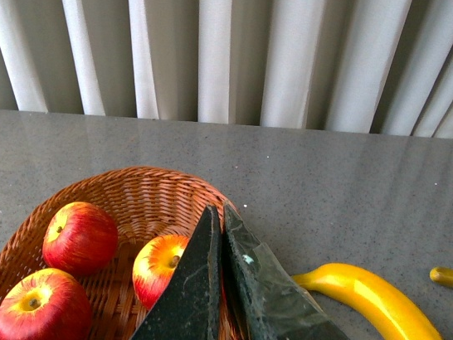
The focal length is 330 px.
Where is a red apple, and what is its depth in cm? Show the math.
Pixel: (48, 306)
Edge pixels: (1, 303), (90, 303)
Size in the image = 90 - 1 = 89 px
Real size ≈ 6.9 cm
Depth = focal length · real size / size in the image = 330 · 6.9 / 89 = 25.6 cm
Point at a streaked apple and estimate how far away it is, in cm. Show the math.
Pixel: (157, 260)
Edge pixels: (138, 299), (169, 234)
Size in the image = √((169 - 138)² + (299 - 234)²) = 72 px
Real size ≈ 6.0 cm
Depth = focal length · real size / size in the image = 330 · 6.0 / 72 = 27.5 cm
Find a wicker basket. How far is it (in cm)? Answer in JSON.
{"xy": [151, 202], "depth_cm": 42.6}
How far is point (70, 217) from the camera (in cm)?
32.2
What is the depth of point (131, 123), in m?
0.695
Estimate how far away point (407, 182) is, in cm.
51.3
